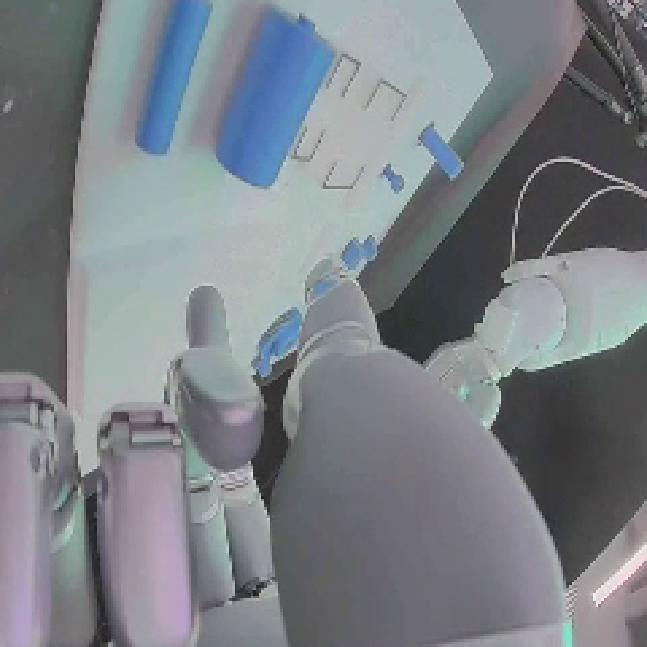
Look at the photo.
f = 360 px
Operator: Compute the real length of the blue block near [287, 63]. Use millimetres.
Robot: From one end to the other, the blue block near [287, 63] is roughly 60 mm.
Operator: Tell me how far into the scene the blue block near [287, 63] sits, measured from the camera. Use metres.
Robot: The z-distance from the camera to the blue block near [287, 63] is 0.123 m.
